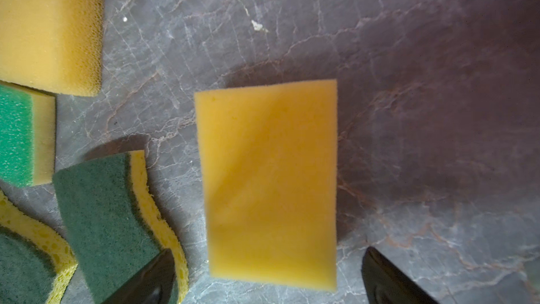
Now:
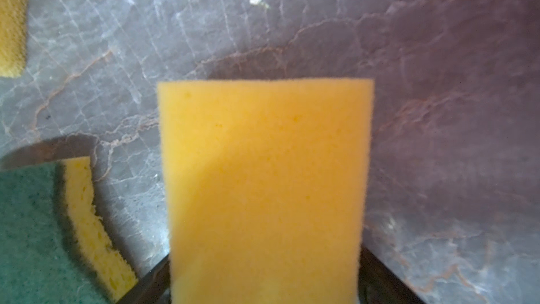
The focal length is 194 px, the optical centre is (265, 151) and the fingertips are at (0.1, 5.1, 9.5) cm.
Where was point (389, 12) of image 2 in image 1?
[358, 26]
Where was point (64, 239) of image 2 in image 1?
[132, 207]
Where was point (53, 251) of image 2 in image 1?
[125, 213]
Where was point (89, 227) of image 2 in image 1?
[146, 200]
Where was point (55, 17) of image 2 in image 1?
[120, 52]
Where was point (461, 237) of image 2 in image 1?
[432, 200]
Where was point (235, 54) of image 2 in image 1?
[245, 67]
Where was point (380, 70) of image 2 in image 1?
[355, 70]
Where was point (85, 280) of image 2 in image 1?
[146, 235]
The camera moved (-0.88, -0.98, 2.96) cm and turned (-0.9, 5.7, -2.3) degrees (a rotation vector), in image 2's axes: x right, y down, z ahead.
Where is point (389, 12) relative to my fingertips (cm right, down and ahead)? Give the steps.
Same point in image 1: (358, 26)
Lens distortion: small
Corrected for the turn = (358, 26) rotated by (0.9, -5.7, 2.3) degrees = (341, 30)
Shift in x = 341 - 389 = -48 px
Pixels from centre = 341 - 265 = 76 px
Depth = (focal length * move right - pixels from centre * move ahead) / shift = (194 * (-0.88) - 76 * 2.96) / (-48) = (-170.72 - 224.96) / (-48) = -395.68 / (-48) = 8.2 cm
Right of the camera ~ 5.3 cm
Down from the camera ~ -5.5 cm
From the fingertips = (right, down, depth) - fingertips = (5.3, -5.5, 8.2) - (0.1, 5.1, 9.5) = (5.2, -10.6, -1.3) cm
Between the fingers? no
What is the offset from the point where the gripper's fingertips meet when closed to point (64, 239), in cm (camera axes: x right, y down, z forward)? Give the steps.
Same point in image 1: (132, 207)
Lens distortion: small
Corrected for the turn = (132, 207) rotated by (0.9, -5.7, 2.3) degrees = (100, 202)
Shift in y = 202 - 239 = -37 px
Pixels from centre = 202 - 151 = 51 px
Depth = (focal length * move down - pixels from centre * move ahead) / shift = (194 * (-0.98) - 51 * 2.96) / (-37) = (-190.12 - 150.96) / (-37) = -341.08 / (-37) = 9.2 cm
Right of the camera ~ -9.6 cm
Down from the camera ~ 3.9 cm
From the fingertips = (right, down, depth) - fingertips = (-9.6, 3.9, 9.2) - (0.1, 5.1, 9.5) = (-9.7, -1.2, -0.3) cm
Between the fingers? no
